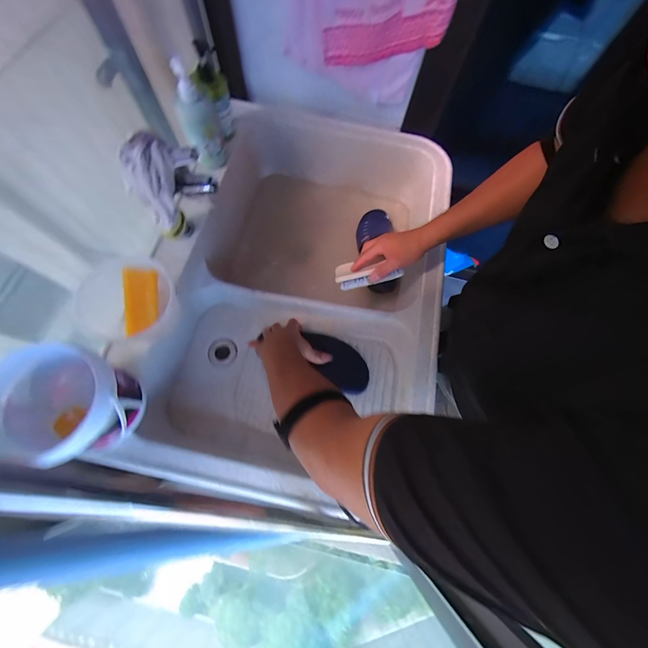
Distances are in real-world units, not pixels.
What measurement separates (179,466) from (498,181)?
26.56 inches

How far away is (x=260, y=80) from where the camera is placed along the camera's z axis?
69.5 centimetres

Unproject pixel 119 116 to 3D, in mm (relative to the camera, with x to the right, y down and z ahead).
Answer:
(-471, -479, 646)

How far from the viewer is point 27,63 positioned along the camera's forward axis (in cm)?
49.4

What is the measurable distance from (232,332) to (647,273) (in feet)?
2.155

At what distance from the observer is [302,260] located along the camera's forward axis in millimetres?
876

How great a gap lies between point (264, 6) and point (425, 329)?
2.359 ft

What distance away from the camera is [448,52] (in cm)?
63.4

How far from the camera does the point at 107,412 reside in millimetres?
367

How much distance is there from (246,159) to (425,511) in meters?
0.825

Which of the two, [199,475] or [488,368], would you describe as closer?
[488,368]

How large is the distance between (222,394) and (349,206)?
2.056 feet

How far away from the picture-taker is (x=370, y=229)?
2.489 feet

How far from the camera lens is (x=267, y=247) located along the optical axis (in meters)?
0.812

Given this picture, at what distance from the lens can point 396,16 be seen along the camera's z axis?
1.779ft

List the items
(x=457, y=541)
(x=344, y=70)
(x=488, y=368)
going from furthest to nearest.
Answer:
(x=344, y=70) → (x=488, y=368) → (x=457, y=541)

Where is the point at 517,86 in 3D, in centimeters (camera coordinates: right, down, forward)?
(90.9, -111.5, 131.3)

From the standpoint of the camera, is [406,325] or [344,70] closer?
[406,325]

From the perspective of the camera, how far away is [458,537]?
142 millimetres

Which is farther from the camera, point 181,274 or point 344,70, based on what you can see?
point 344,70

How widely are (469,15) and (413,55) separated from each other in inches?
5.29

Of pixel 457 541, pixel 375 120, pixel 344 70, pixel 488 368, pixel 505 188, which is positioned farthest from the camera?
pixel 375 120

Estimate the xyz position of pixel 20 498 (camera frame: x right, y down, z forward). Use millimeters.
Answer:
(-171, 98, 158)
